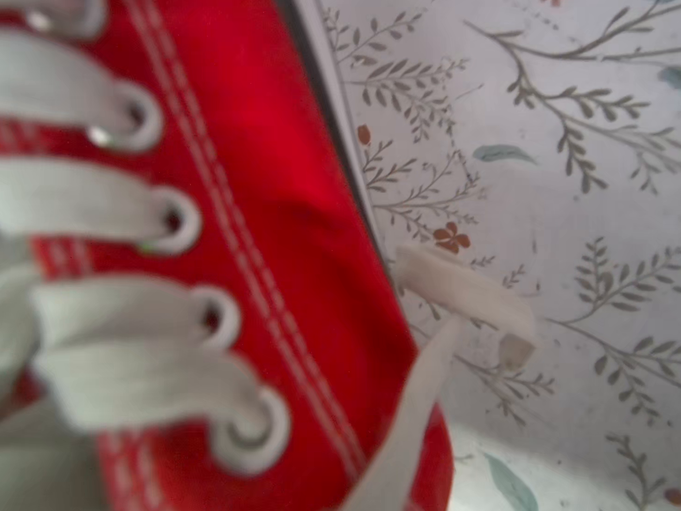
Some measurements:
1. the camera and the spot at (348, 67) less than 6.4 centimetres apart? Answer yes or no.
No
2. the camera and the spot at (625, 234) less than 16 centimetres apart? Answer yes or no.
Yes
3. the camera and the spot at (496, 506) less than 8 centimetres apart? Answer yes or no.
No
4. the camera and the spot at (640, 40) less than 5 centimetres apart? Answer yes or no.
No
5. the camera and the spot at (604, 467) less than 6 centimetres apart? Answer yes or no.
No
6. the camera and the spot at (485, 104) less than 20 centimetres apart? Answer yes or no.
Yes
